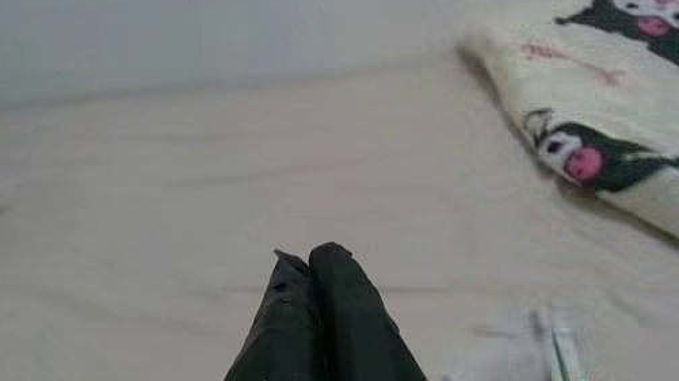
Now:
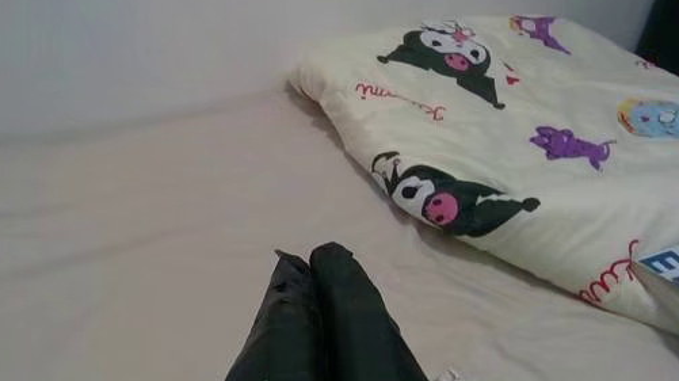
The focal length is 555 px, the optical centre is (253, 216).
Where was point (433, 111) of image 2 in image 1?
[608, 74]
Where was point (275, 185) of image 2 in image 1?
[424, 135]
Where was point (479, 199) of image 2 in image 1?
[625, 156]
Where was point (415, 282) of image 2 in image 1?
[541, 230]
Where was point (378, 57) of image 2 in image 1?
[556, 19]
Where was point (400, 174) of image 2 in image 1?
[549, 130]
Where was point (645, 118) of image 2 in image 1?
out of view
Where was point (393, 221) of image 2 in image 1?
[534, 176]
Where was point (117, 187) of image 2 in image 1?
[280, 125]
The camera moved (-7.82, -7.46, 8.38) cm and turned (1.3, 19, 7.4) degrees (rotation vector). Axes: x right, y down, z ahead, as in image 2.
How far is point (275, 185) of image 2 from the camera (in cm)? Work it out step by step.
In image 1: (424, 135)
Lens distortion: small
With the camera's turn undone = (424, 135) rotated by (-1.3, -19, -7.4) degrees = (225, 142)
Shift in x = 225 - 275 = -50 px
Pixels from centre = 225 - 253 = -28 px
Depth = (focal length * move right - pixels from centre * move ahead) / shift = (555 * (-7.82) - (-28) * 8.38) / (-50) = (-4340.1 - (-234.64)) / (-50) = -4105.46 / (-50) = 82.1 cm
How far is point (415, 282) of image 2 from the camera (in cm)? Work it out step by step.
In image 1: (541, 230)
Lens distortion: small
With the camera's turn undone = (541, 230) rotated by (-1.3, -19, -7.4) degrees = (336, 218)
Shift in x = 336 - 415 = -79 px
Pixels from centre = 336 - 253 = 83 px
Depth = (focal length * move right - pixels from centre * move ahead) / shift = (555 * (-7.82) - 83 * 8.38) / (-79) = (-4340.1 - 695.54) / (-79) = -5035.64 / (-79) = 63.7 cm
